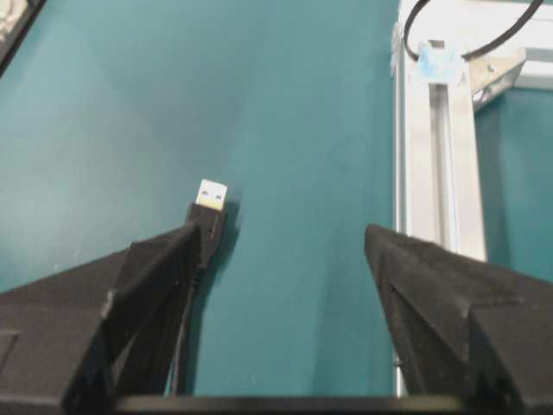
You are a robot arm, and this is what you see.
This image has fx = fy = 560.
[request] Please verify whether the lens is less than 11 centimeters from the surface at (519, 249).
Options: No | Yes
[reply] No
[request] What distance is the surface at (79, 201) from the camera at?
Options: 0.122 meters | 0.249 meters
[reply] 0.249 meters
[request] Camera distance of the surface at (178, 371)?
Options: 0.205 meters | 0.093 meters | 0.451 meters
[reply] 0.205 meters
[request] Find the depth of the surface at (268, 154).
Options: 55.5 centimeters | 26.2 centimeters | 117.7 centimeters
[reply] 26.2 centimeters
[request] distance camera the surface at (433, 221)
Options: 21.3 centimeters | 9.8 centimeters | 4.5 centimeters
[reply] 21.3 centimeters
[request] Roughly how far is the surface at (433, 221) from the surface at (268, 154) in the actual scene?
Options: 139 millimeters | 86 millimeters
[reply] 86 millimeters
